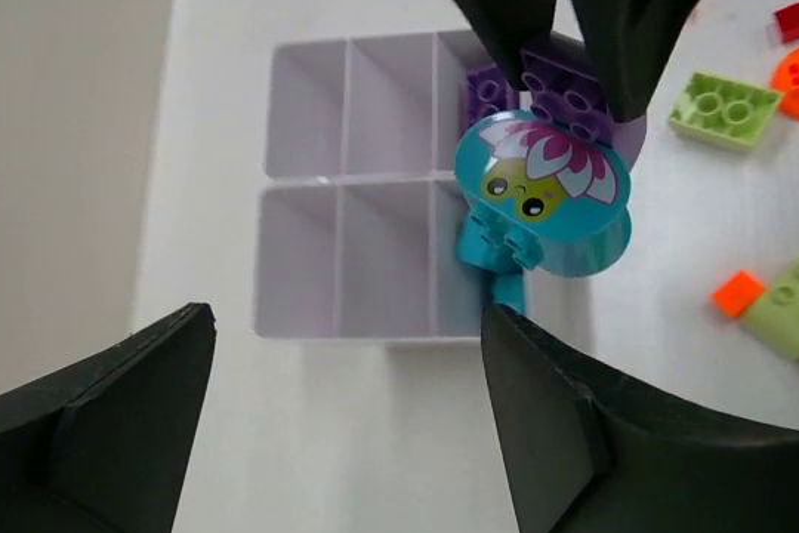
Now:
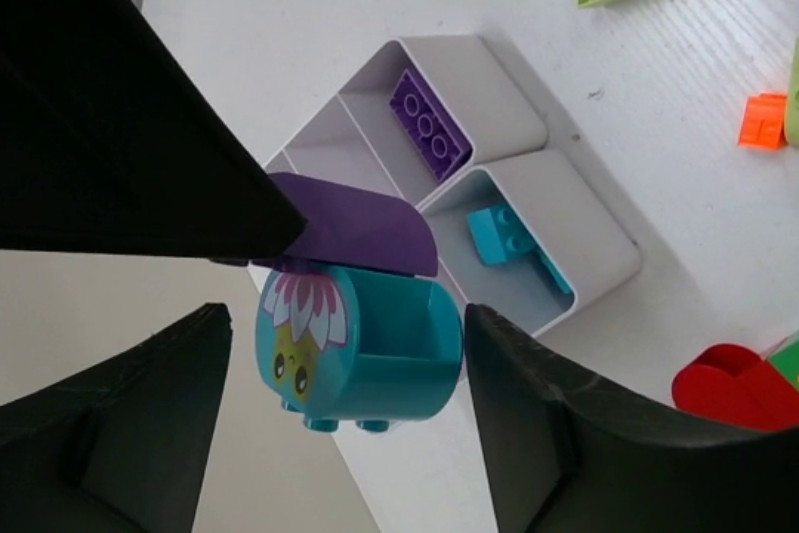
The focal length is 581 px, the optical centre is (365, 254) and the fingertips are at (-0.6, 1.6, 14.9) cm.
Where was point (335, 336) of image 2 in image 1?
[596, 194]
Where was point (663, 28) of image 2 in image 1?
[711, 180]
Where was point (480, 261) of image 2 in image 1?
[454, 254]
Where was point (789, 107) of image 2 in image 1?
[766, 294]
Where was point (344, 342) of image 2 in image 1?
[610, 202]
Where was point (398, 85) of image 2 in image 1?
[492, 68]
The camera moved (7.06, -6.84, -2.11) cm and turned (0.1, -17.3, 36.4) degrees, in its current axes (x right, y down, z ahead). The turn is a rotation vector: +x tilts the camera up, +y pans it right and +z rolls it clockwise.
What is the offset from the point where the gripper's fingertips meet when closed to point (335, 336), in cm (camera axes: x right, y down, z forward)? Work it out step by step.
In image 1: (596, 194)
Lens distortion: small
Without the rotation = (596, 194) rotated by (-0.1, 17.3, -36.4) degrees = (719, -22)
Disparity in x = 719 - 335 = 384 px
Pixels from centre = 719 - 365 = 354 px
Depth = (focal length · move right - pixels from centre · move ahead) / disparity = (581 · 7.06 - 354 · (-2.11)) / 384 = (4101.86 - (-746.94)) / 384 = 4848.8 / 384 = 12.6 cm
Right of the camera = (x - centre x) · depth / focal length = (335 - 365) · 12.6 / 581 = -0.7 cm
Down from the camera = (y - centre y) · depth / focal length = (336 - 254) · 12.6 / 581 = 1.8 cm
Offset = (right, down, depth) - fingertips = (-0.7, 1.8, 12.6) - (-0.6, 1.6, 14.9) = (-0.1, 0.2, -2.3) cm
If I closed now, would that point be between the fingertips? maybe
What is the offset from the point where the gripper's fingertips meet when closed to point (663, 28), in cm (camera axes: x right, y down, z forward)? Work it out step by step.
In image 1: (711, 180)
Lens distortion: small
Without the rotation = (711, 180) rotated by (-0.1, 17.3, -36.4) degrees = (841, -137)
Disparity in x = 841 - 663 = 178 px
Pixels from centre = 841 - 365 = 476 px
Depth = (focal length · move right - pixels from centre · move ahead) / disparity = (581 · 7.06 - 476 · (-2.11)) / 178 = (4101.86 - (-1004.36)) / 178 = 5106.22 / 178 = 28.7 cm
Right of the camera ≈ 14.9 cm
Down from the camera ≈ -11.3 cm
Offset = (right, down, depth) - fingertips = (14.9, -11.3, 28.7) - (-0.6, 1.6, 14.9) = (15.5, -12.9, 13.8) cm
If I closed now, would that point be between the fingertips? no
